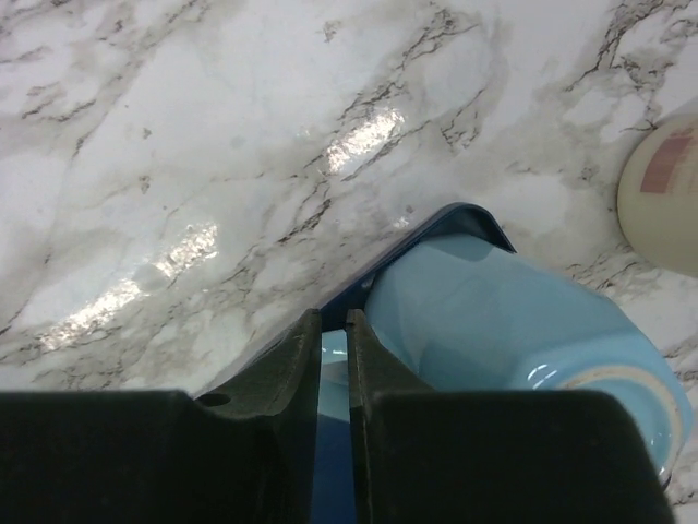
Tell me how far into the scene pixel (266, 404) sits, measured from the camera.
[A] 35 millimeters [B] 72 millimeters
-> B
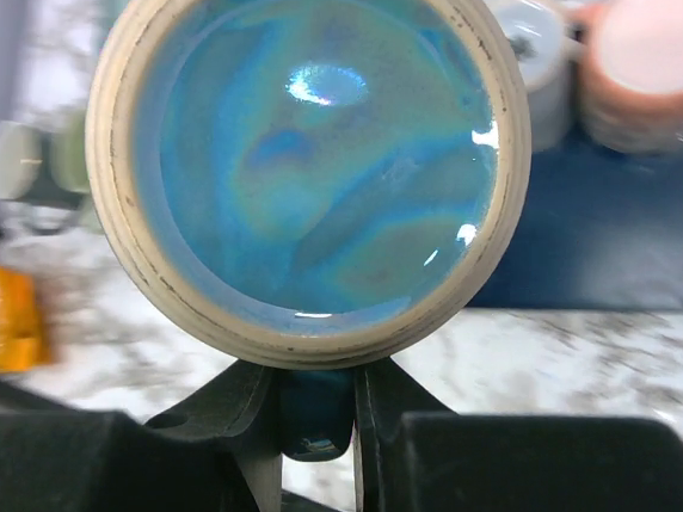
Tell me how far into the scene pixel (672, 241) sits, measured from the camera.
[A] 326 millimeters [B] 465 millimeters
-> A
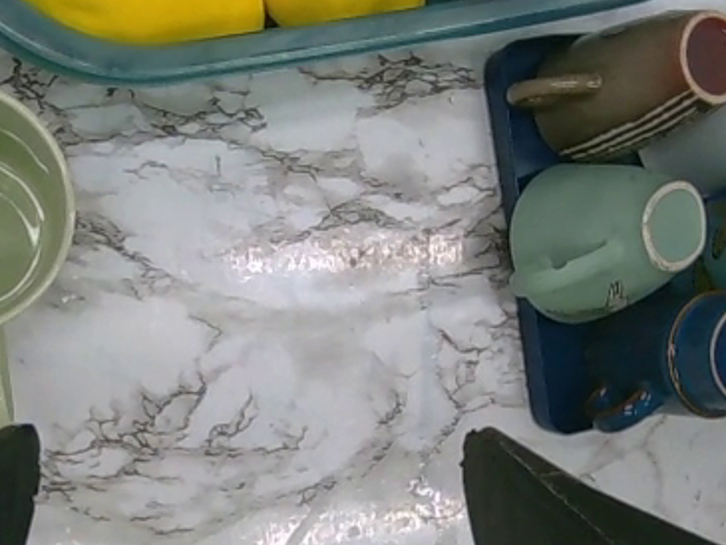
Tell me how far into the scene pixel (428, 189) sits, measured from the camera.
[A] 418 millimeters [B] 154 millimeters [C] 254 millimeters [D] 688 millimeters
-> A
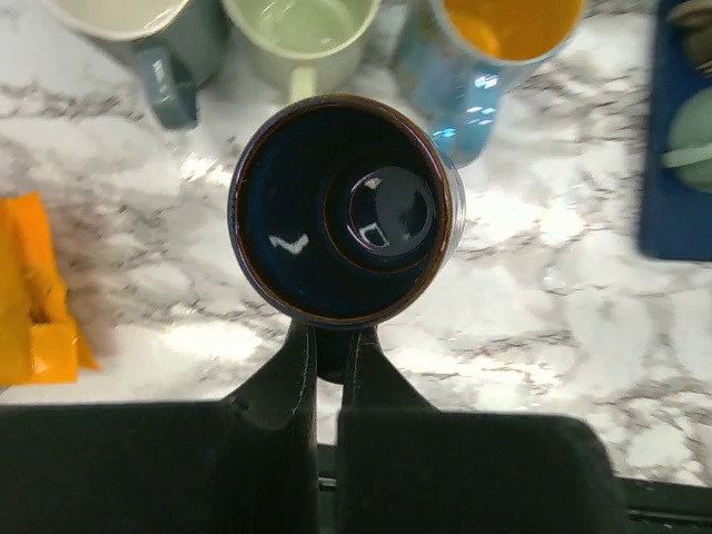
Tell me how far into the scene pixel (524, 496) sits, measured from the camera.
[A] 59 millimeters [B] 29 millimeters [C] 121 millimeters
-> B
